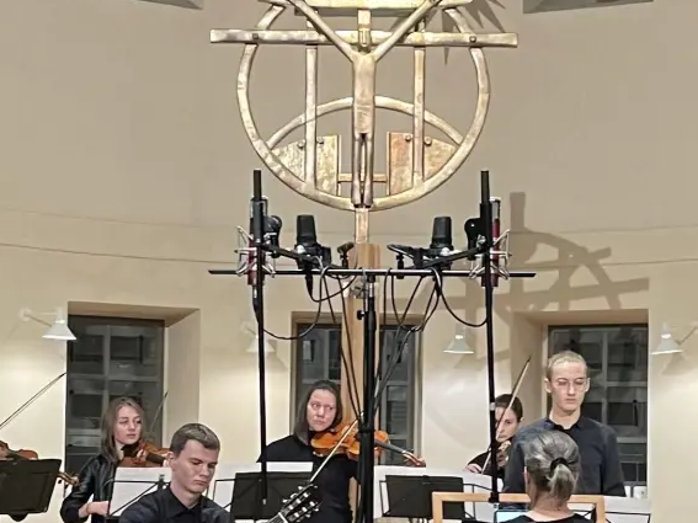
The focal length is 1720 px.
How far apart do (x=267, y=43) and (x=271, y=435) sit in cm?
307

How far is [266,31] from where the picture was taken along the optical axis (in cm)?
1005

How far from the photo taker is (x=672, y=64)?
37.6 feet

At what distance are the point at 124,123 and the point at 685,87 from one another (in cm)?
373

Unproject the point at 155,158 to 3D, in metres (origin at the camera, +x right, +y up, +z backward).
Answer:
(-1.31, 0.70, -11.74)

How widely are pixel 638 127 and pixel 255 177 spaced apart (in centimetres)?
370

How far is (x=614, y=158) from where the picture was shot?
11584 mm

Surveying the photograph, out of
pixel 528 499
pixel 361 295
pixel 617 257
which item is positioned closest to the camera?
pixel 528 499

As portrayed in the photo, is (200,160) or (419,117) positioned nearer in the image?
(419,117)

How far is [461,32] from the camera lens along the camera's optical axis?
35.2ft

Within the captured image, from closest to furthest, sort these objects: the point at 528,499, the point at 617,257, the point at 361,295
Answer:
1. the point at 528,499
2. the point at 361,295
3. the point at 617,257

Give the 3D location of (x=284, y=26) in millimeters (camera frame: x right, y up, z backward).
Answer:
(-443, 1618, -12000)

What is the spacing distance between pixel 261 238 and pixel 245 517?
231 centimetres

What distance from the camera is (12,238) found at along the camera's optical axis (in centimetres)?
1123

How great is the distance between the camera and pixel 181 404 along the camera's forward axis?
38.5ft

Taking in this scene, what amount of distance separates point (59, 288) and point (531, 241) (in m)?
3.17

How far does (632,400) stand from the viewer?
11765 mm

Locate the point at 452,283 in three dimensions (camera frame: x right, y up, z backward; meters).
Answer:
(0.71, -0.15, -11.78)

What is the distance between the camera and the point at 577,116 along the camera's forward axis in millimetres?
11708

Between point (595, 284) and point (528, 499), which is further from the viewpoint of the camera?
point (595, 284)

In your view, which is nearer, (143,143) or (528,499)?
(528,499)

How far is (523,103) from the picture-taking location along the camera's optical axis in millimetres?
11828

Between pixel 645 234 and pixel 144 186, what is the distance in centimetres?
337
